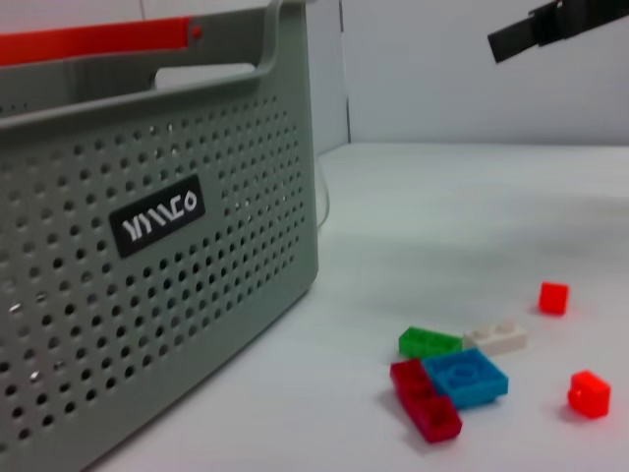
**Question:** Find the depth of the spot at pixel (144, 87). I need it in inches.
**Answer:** I'd say 19.8 in.

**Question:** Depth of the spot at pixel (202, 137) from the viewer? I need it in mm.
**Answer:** I'd say 303 mm.

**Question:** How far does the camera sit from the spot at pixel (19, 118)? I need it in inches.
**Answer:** Approximately 8.5 in.

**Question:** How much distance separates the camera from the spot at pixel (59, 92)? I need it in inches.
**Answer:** It's 19.6 in away.

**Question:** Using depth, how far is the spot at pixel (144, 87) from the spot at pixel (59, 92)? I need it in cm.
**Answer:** Roughly 6.9 cm.

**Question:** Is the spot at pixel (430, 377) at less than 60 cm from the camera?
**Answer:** yep

